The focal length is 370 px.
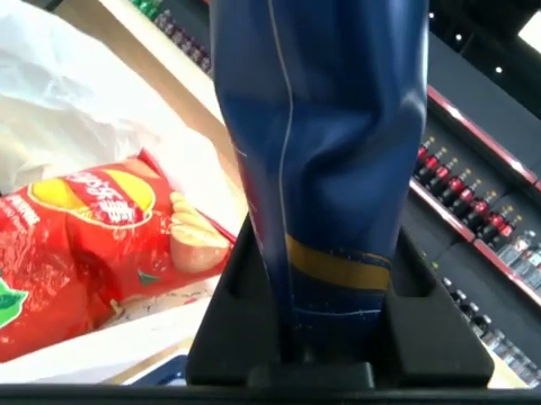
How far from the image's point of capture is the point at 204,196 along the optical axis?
0.32 meters

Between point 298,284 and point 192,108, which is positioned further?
point 192,108

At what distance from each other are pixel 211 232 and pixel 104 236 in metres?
0.08

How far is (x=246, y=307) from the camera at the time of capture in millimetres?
77

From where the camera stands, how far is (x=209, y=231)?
11.26 inches

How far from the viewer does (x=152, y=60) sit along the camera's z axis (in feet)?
1.86

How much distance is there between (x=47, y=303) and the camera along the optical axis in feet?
0.70

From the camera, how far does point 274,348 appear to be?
0.07 meters

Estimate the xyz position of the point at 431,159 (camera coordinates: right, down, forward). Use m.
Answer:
(0.880, -0.237, 1.963)

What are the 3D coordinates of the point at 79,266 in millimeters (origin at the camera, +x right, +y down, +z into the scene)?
(-116, 39, 230)

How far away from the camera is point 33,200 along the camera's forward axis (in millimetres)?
227

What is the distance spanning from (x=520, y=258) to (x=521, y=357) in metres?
0.60

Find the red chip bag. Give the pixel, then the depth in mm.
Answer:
(55,264), 218 mm

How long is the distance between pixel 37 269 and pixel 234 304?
0.594 ft

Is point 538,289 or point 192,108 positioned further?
point 538,289

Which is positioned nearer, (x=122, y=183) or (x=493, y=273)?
(x=122, y=183)

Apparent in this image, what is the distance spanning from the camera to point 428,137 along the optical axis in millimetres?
2000

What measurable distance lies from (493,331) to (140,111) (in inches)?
62.91

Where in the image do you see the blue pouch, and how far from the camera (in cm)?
(319,146), 5.2 cm
